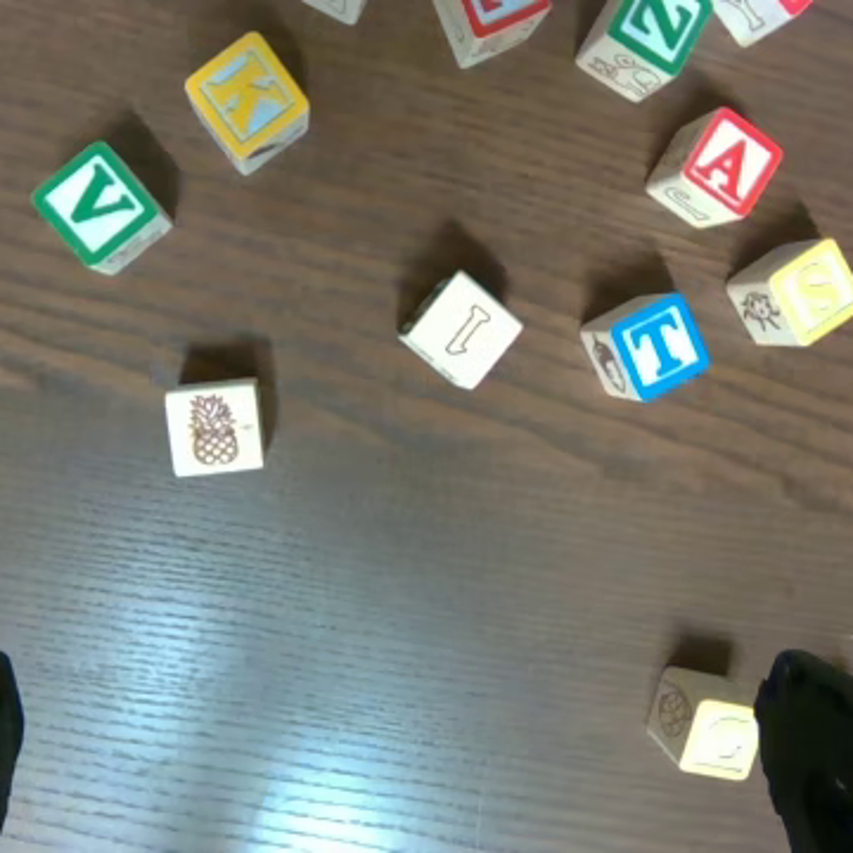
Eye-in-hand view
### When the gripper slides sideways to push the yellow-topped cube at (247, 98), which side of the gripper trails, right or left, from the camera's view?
right

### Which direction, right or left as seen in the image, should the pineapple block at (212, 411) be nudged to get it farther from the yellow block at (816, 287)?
left

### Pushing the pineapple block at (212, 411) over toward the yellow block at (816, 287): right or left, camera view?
right

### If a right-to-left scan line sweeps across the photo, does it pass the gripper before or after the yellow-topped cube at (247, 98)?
before

